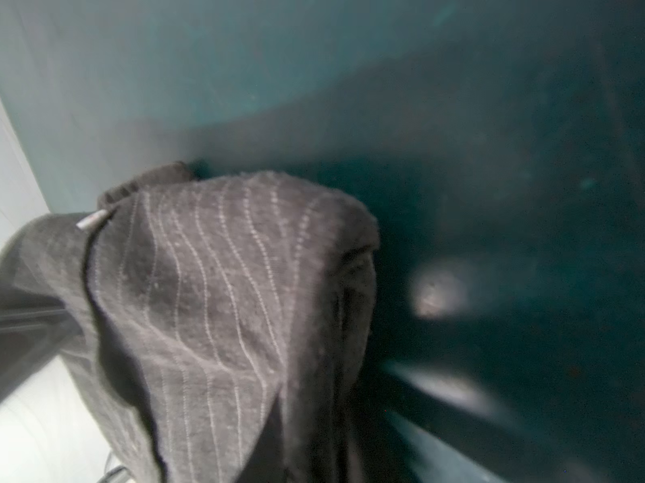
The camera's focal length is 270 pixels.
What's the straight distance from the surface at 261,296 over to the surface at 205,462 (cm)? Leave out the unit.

9.2

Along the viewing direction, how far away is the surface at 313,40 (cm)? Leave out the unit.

6.4

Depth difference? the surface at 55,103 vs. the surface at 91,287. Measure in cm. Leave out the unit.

10.9

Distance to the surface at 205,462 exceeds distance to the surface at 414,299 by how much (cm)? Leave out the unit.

4.9

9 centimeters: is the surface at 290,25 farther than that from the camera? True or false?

false

